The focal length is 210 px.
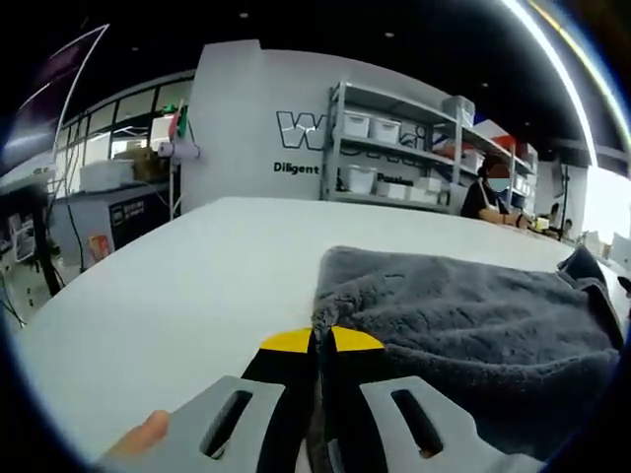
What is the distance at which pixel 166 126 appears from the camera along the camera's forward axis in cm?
227.8

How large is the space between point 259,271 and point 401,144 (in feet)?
9.467

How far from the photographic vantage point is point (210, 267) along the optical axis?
0.203 m

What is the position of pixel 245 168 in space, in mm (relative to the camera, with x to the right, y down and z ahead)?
(-853, -786, 2199)

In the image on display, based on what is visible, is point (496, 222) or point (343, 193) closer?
point (496, 222)

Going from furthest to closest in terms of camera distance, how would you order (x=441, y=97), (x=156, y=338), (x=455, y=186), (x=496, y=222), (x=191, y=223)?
1. (x=441, y=97)
2. (x=455, y=186)
3. (x=496, y=222)
4. (x=191, y=223)
5. (x=156, y=338)

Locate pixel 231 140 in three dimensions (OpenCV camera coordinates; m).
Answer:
(-0.995, -1.084, 2.029)

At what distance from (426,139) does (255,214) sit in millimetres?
2971

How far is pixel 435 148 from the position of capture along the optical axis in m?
2.537

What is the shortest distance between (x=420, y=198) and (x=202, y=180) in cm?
247.0

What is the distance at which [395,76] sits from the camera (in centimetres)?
219.8

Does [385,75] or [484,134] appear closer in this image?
[385,75]

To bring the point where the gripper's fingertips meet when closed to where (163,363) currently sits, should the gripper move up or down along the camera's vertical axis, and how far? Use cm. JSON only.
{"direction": "down", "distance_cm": 2.3}

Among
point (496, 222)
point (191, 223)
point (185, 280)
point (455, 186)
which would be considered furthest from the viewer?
point (455, 186)

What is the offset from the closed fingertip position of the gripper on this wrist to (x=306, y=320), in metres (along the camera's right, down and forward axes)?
(-0.006, 0.005, 0.005)

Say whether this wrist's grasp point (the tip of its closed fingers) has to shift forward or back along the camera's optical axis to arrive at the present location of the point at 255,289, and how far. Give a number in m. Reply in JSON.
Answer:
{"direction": "forward", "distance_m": 0.053}

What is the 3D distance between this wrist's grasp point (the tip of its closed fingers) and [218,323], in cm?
6.9

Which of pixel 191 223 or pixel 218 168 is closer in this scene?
pixel 191 223

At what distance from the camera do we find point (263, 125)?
214.9 cm

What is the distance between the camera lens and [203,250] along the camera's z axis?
0.243m

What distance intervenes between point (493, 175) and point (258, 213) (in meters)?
1.578

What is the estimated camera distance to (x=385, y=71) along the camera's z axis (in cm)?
216.6

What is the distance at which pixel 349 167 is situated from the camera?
2045mm

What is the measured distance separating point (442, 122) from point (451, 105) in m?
0.346

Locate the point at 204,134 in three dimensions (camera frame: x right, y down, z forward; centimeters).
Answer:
(-129.7, -115.3, 189.6)

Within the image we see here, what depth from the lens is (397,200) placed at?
2076 mm

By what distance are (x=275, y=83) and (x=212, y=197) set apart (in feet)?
5.198
